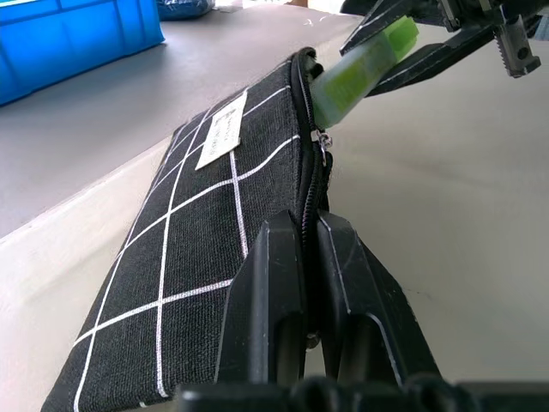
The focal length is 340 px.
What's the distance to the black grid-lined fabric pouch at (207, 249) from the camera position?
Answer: 12.3 centimeters
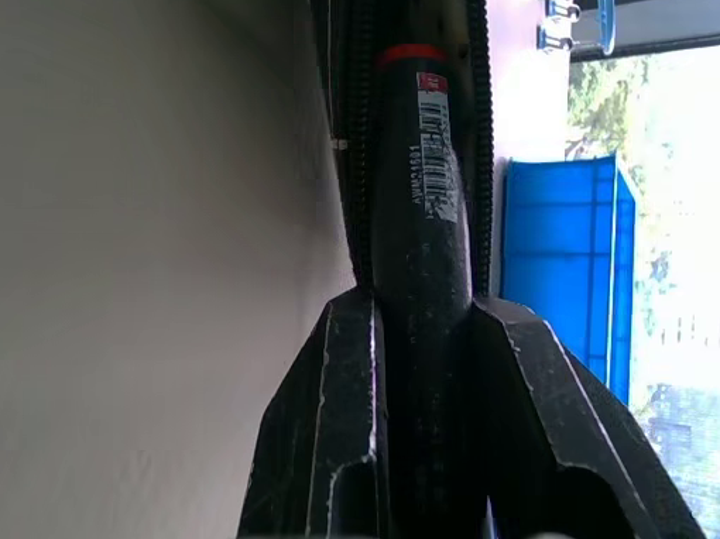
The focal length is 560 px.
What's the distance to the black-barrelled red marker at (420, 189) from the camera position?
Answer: 9.6 centimeters
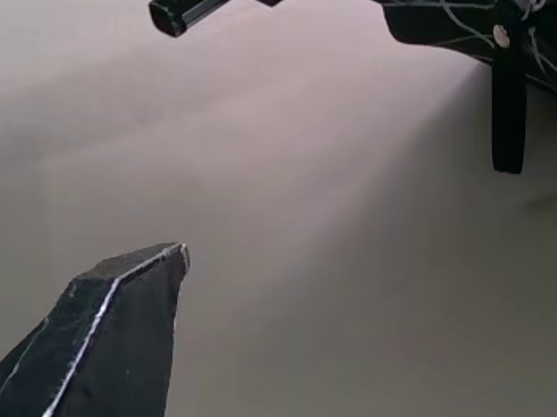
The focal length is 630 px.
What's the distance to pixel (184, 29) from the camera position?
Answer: 20.8 centimeters
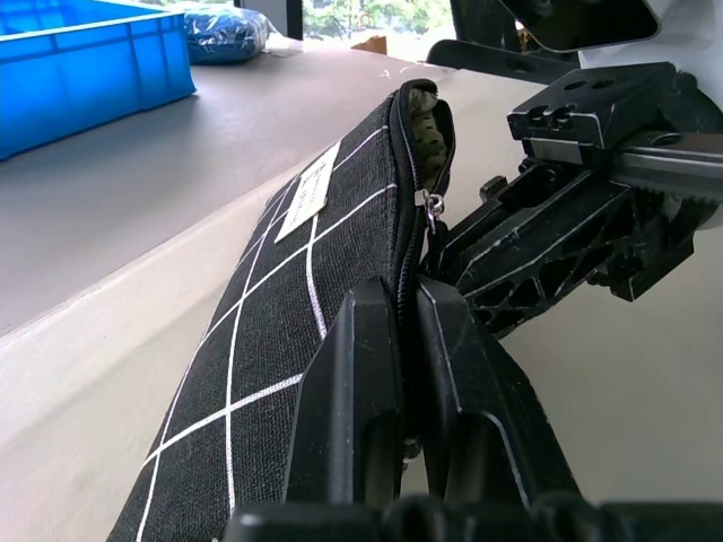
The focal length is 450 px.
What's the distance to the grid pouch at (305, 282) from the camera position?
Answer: 13.0 centimeters
